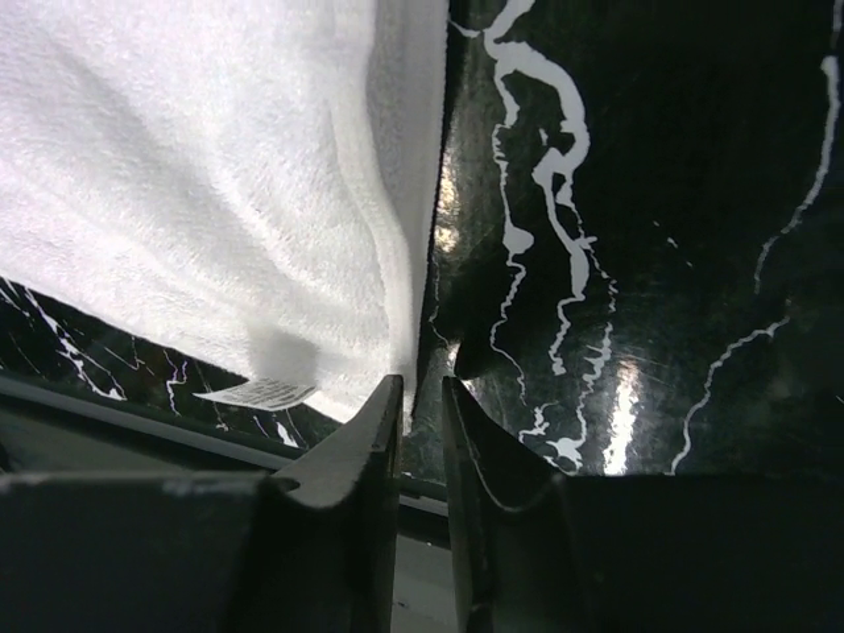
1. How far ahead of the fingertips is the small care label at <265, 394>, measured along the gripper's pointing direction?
1.8 centimetres.
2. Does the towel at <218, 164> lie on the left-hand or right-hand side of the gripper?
Left for the towel at <218, 164>.
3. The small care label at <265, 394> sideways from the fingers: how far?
Around 5.6 centimetres left.
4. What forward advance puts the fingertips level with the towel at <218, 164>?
Approximately 3.9 centimetres.
